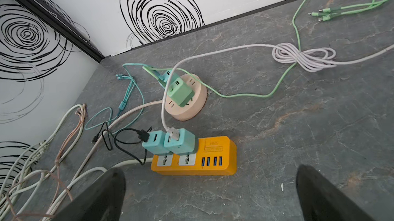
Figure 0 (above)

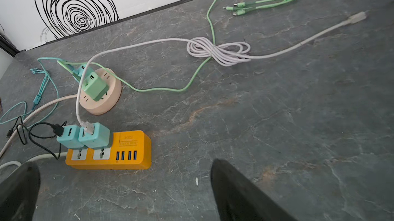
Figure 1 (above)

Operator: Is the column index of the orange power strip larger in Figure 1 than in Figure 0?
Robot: no
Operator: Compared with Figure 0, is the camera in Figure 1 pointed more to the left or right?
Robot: right
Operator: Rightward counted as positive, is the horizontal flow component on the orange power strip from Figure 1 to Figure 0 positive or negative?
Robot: positive
